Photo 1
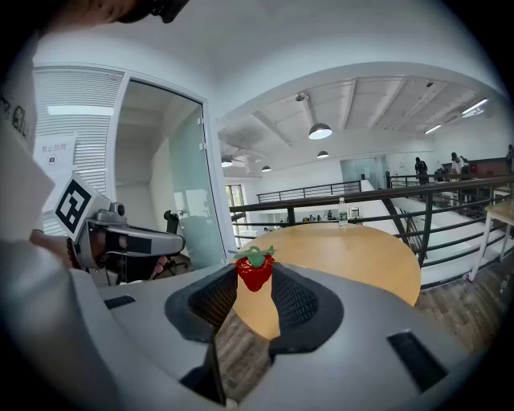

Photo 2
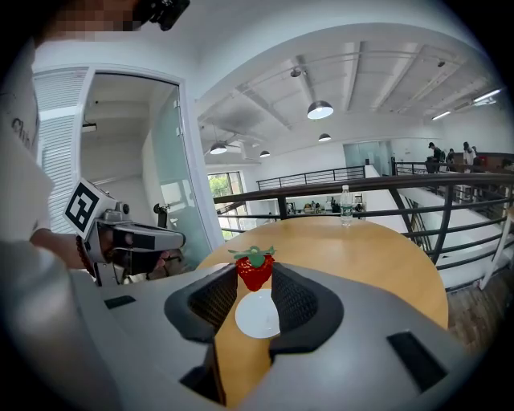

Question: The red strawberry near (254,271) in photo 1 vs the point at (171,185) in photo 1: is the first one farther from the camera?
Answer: no

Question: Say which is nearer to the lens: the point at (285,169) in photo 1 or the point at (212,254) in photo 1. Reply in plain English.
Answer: The point at (212,254) in photo 1 is the nearer one.

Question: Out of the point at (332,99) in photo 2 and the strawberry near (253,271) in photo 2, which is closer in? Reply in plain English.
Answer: That would be the strawberry near (253,271) in photo 2.

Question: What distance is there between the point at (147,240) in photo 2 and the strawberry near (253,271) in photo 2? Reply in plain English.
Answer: Around 0.16 metres.

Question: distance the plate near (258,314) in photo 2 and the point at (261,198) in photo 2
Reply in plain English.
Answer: approx 0.87 metres

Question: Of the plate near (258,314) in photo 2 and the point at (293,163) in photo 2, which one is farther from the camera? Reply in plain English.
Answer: The point at (293,163) in photo 2 is further.

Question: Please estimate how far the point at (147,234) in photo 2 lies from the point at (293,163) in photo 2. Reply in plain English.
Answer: My estimate is 6.74 metres.

